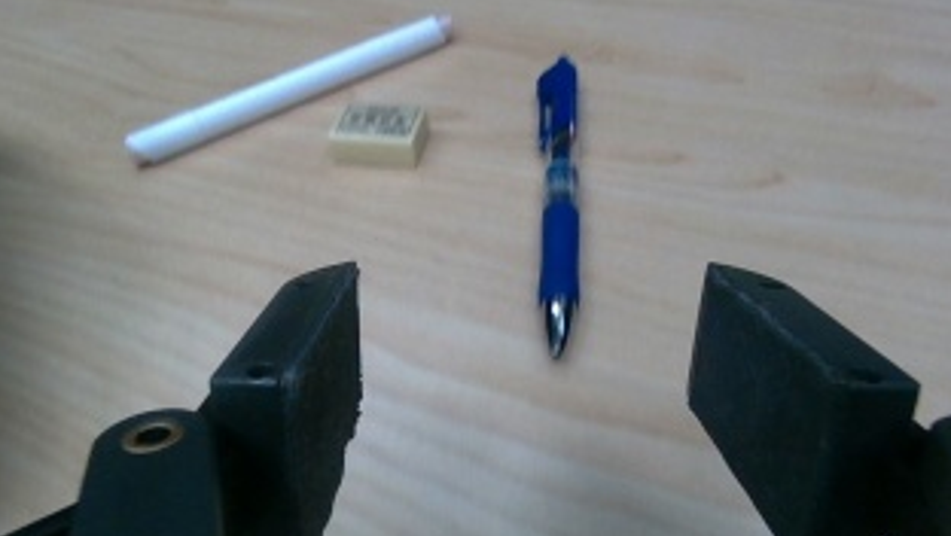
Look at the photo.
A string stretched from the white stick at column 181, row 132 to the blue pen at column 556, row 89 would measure 5.6 inches.
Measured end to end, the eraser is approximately 1.3 inches.
